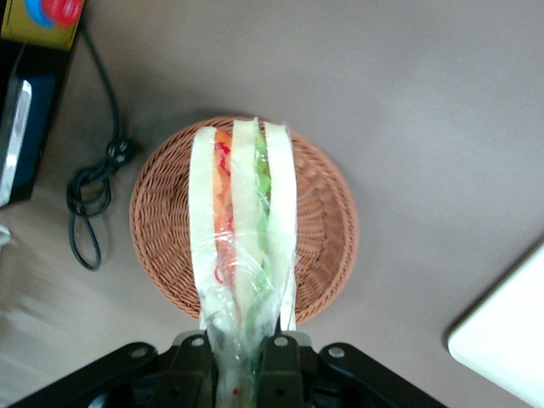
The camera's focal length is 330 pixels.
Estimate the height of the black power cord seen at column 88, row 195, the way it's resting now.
about 0.03 m
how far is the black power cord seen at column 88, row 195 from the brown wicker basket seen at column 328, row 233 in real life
about 0.35 m
